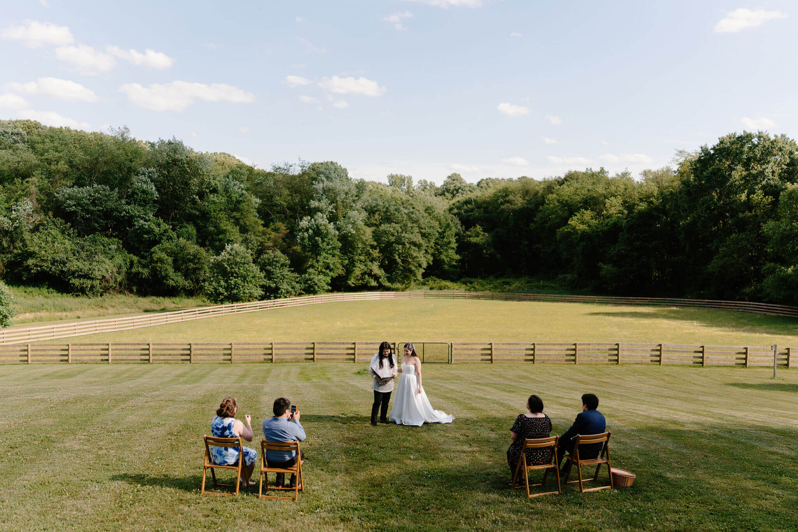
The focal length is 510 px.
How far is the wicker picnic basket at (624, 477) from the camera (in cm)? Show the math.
Endpoints: (611, 476), (635, 476)
Real size ≈ 32.3 cm
Size in pixels = 635 - 611 = 24 px
Distance from the camera = focal length * real size / size in pixels = 510 * 32.3 / 24 = 686.4 cm
